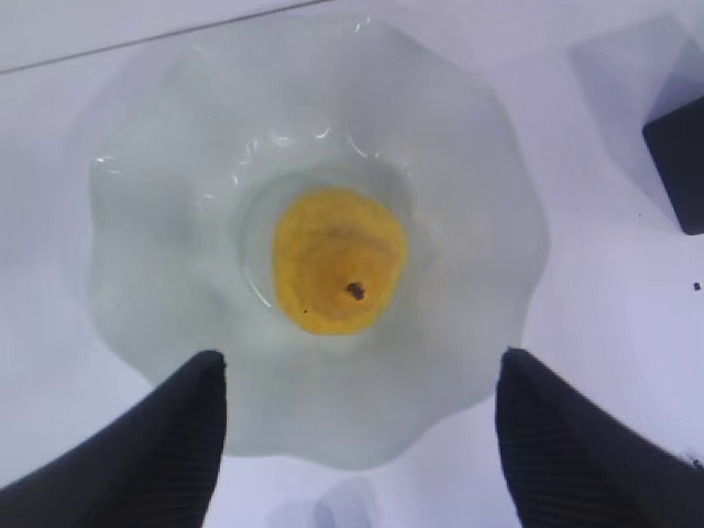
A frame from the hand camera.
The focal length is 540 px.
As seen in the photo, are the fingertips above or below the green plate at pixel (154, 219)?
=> below
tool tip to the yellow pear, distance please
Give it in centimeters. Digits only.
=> 17.4
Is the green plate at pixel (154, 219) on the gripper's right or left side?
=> left
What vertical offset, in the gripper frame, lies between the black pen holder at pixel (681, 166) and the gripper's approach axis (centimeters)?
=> up 0.5
